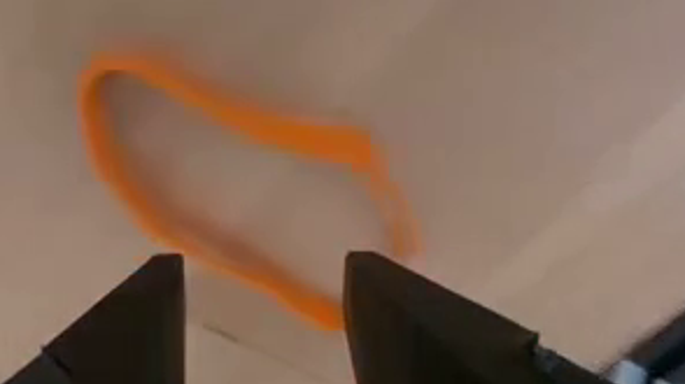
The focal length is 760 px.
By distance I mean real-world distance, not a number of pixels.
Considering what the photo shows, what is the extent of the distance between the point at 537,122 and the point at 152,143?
0.212 feet

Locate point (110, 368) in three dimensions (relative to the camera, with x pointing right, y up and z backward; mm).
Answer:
(-21, -16, -67)

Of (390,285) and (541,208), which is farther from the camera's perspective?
(541,208)

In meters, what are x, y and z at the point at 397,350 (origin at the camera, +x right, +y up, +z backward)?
(0.006, -0.018, -0.088)

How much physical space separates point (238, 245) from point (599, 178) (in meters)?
0.066

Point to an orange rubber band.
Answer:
(231, 189)

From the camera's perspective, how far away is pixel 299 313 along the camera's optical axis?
0.150 m

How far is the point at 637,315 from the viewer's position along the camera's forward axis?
170 millimetres

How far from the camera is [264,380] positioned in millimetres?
160

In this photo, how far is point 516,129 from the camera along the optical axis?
0.444 ft

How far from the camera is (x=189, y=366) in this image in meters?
0.153

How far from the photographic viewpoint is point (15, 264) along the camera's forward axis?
12.9 cm

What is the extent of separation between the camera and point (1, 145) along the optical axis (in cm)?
11.4

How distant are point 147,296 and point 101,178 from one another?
0.044 meters

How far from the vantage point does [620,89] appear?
5.32 inches

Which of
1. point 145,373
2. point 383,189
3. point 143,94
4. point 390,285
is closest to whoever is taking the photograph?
point 145,373

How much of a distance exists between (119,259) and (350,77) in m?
0.053

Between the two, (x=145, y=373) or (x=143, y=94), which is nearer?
(x=145, y=373)
